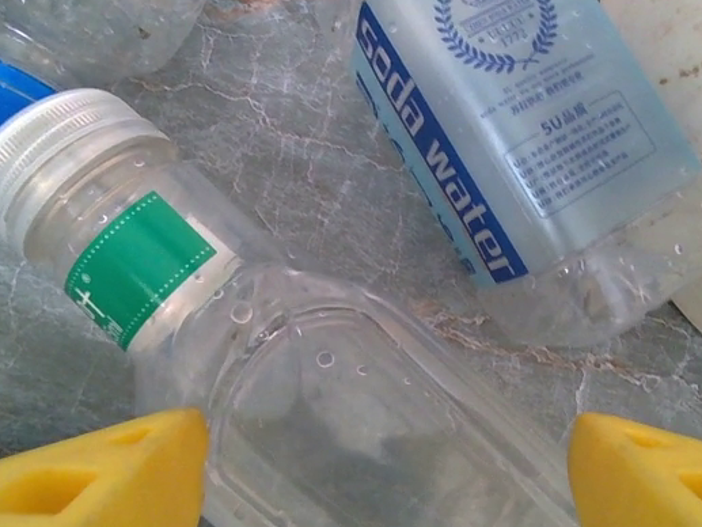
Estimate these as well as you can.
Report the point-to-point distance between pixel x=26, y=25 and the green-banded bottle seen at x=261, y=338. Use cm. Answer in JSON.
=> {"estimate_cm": 9.5}
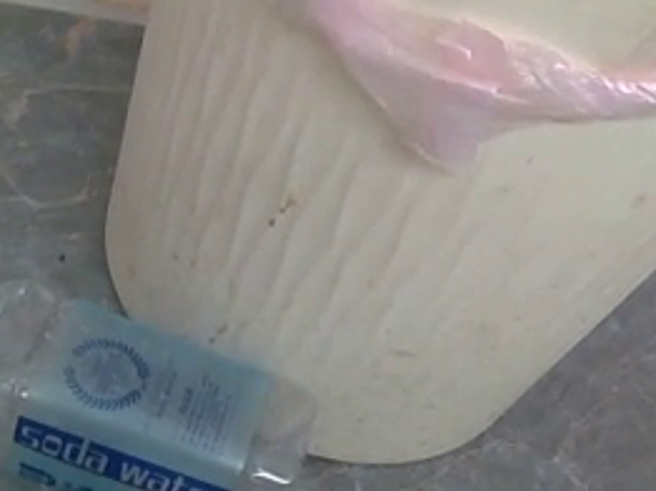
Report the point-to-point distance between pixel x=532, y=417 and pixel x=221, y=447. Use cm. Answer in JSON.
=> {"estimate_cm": 20.3}
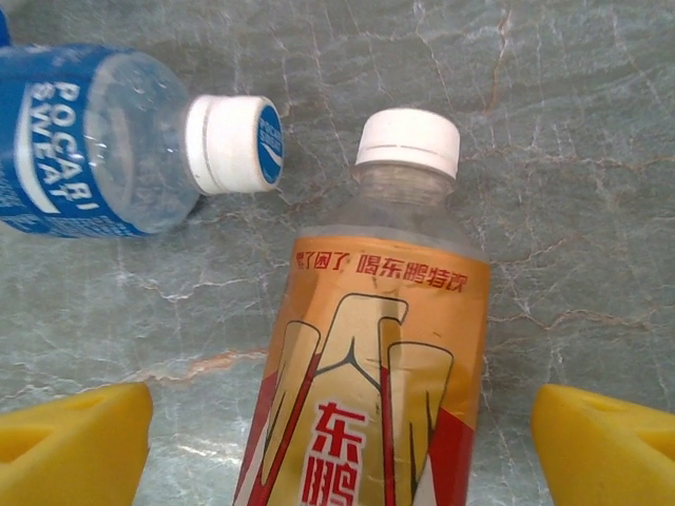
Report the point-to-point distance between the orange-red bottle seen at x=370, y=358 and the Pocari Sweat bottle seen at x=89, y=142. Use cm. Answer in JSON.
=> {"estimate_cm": 9.5}
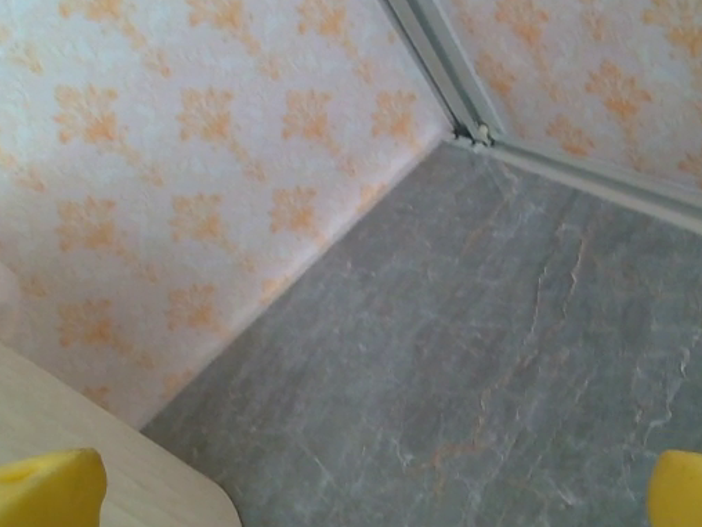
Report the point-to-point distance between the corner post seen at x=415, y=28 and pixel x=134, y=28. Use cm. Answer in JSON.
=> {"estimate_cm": 24.4}
